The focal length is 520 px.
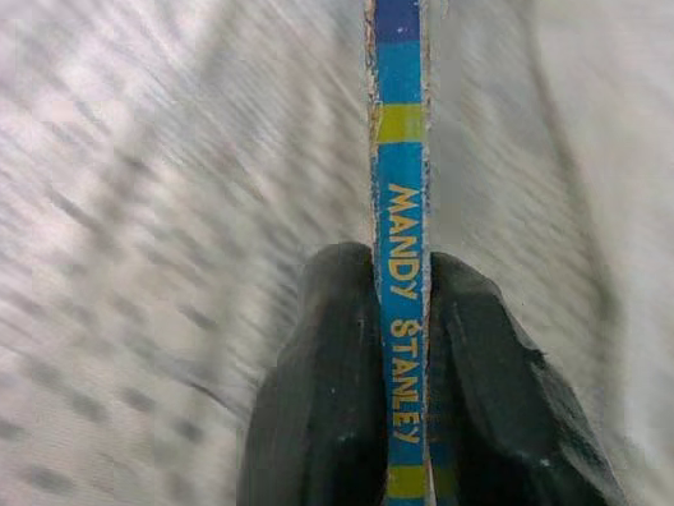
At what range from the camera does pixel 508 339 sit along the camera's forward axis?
0.215ft

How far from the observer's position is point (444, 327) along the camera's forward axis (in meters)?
0.070

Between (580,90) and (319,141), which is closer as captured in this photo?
(319,141)

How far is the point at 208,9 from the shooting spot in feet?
0.993

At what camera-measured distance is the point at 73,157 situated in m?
0.214

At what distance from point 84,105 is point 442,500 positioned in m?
0.225

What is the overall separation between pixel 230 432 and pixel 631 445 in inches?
7.84

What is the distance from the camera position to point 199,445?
172 millimetres

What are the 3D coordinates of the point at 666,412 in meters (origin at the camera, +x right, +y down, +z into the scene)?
(0.165, 0.080, 0.251)

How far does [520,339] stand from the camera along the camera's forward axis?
0.067 m

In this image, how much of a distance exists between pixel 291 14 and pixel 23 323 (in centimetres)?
24.9

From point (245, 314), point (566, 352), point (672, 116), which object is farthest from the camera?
point (672, 116)

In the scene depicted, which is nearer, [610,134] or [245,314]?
[245,314]

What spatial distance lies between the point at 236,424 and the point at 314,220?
100 mm

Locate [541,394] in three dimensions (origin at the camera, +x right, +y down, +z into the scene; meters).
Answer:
(0.024, 0.016, 0.059)

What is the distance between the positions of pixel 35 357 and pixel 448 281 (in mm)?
148

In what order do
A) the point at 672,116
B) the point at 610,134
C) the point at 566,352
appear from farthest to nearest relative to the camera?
the point at 610,134
the point at 672,116
the point at 566,352

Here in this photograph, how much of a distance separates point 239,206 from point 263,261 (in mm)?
29

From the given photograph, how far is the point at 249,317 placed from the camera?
8.00 inches

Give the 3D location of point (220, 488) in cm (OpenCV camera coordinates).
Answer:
(-3.7, 7.5, 16.7)

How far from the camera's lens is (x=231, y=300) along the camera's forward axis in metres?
0.204

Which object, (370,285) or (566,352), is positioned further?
(566,352)

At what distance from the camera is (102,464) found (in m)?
0.160
